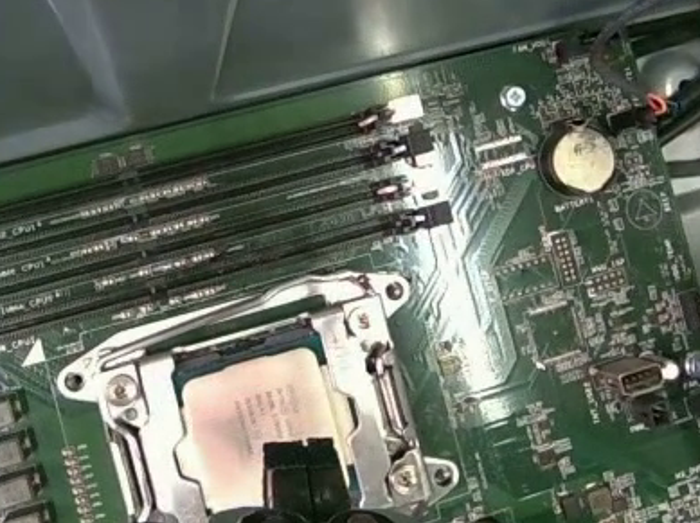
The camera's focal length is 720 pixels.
If the coin battery @ [571, 159] were pushed sideways until it fit snugly against the cpu, which way would it travel in the photo, right or left?
left
Trimming the image upward from its lower edge, which of the coin battery @ [571, 159] or the cpu is the first to be trimmed off?
the cpu
A tight bounding box around the coin battery @ [571, 159] must grow to also include the cpu. Which side edge has to be pushed outward, the right or left one?
left
A hand reaching in from which edge of the photo is more likely to knock the green motherboard @ [553, 349], right or left?
right
Measured horizontally, which side edge of the photo is a longer distance from the green motherboard @ [553, 349]: right or left?
left
